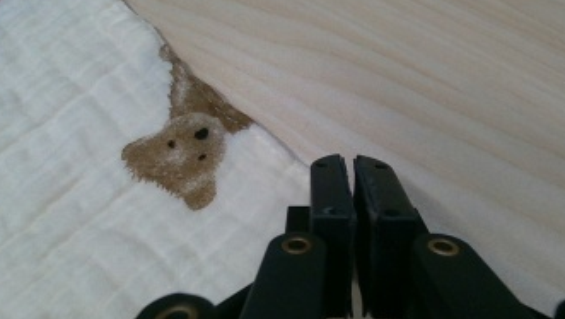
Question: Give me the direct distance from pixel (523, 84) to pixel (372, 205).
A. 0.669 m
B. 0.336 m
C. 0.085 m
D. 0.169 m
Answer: C

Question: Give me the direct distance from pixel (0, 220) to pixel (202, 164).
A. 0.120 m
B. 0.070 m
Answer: B

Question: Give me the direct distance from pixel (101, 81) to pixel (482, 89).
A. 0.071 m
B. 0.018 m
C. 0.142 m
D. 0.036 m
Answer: C

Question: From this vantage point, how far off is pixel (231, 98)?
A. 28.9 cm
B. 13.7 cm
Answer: B

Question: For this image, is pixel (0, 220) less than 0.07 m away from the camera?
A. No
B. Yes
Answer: A

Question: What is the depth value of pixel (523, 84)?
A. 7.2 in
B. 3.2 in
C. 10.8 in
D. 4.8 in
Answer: D

